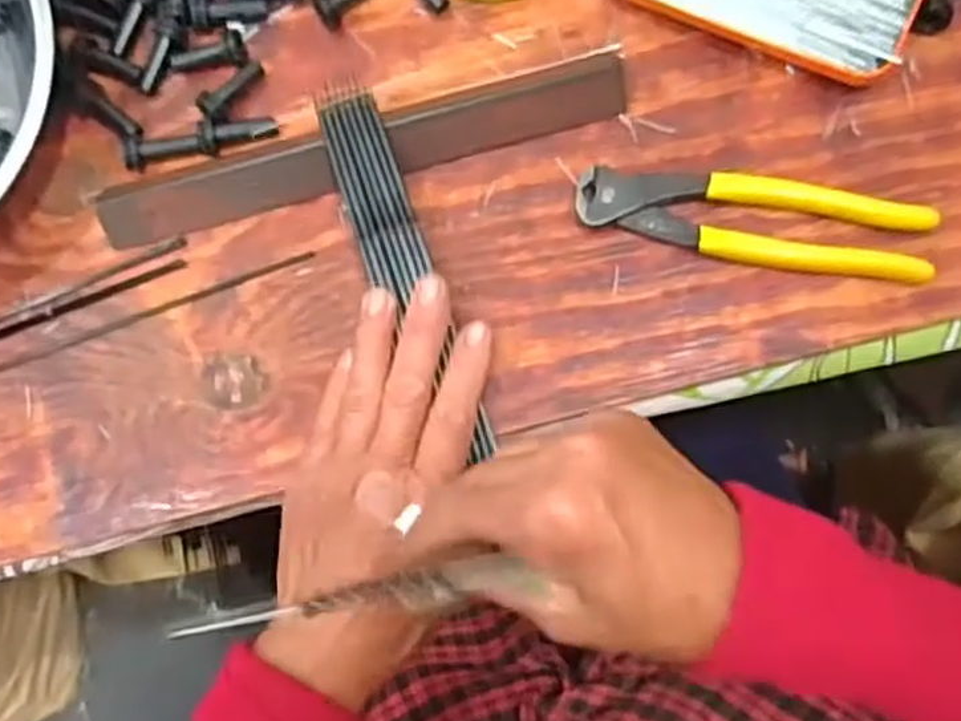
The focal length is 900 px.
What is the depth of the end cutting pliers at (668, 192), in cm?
42.5
